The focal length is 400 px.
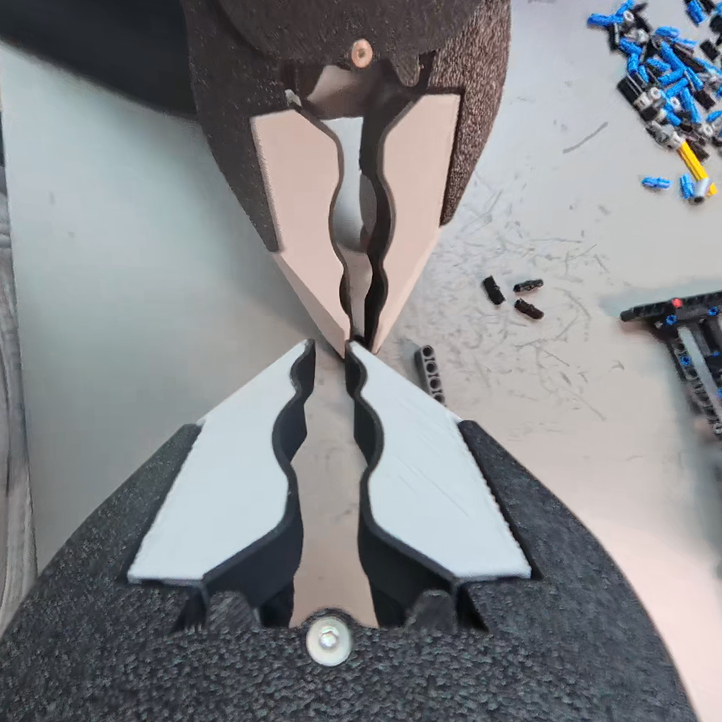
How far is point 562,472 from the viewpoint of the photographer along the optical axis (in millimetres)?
214

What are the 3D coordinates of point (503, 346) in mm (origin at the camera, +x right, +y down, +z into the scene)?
(75, -7, 220)

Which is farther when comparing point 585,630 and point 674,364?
point 674,364

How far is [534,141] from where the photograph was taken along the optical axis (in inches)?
10.05

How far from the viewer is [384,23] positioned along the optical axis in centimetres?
11.0

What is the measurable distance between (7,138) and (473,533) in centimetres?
23.7

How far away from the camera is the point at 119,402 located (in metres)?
0.160

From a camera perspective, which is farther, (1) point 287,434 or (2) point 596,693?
(1) point 287,434

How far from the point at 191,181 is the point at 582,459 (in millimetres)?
244

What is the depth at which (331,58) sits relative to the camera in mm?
111

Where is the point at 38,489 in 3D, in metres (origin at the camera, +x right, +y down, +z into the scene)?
(-0.127, 0.051, 0.145)

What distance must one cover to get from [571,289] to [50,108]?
277 mm

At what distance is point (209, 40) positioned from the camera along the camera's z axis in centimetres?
10.5

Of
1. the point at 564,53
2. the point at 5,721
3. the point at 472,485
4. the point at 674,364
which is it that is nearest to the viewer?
the point at 5,721

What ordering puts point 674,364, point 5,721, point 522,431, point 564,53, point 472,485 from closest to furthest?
point 5,721 → point 472,485 → point 522,431 → point 674,364 → point 564,53

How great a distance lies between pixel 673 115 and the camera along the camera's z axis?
286 millimetres

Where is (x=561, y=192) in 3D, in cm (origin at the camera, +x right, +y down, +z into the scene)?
(11.8, -9.9, 25.3)

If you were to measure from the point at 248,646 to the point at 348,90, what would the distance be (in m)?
0.158

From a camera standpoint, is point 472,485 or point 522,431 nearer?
point 472,485

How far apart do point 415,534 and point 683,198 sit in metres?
0.320

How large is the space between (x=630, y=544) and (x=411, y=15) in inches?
9.95

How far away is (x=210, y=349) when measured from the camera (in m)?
0.176

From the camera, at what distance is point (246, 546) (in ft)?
0.210
